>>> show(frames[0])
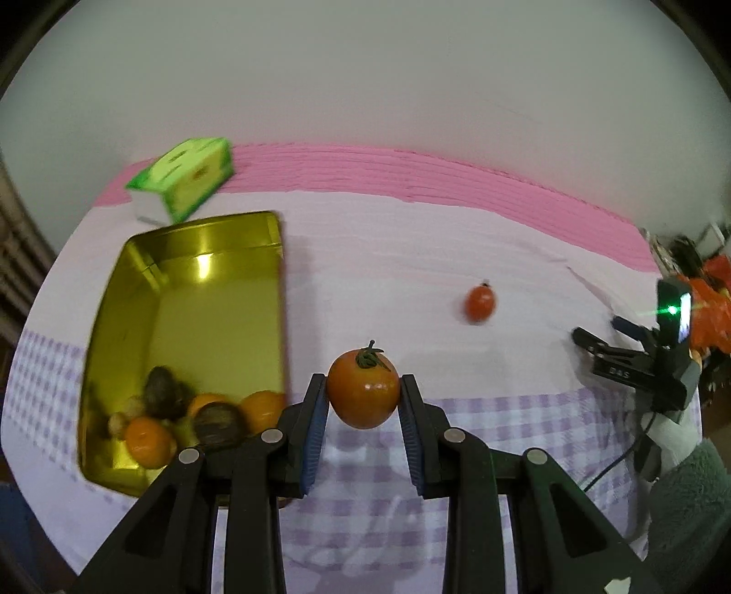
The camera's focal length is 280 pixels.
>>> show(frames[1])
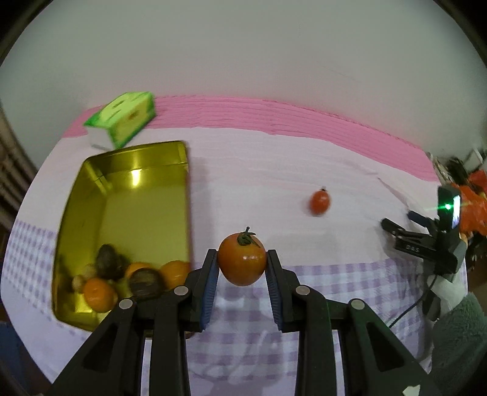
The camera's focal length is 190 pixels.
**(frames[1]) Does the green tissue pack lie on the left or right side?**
left

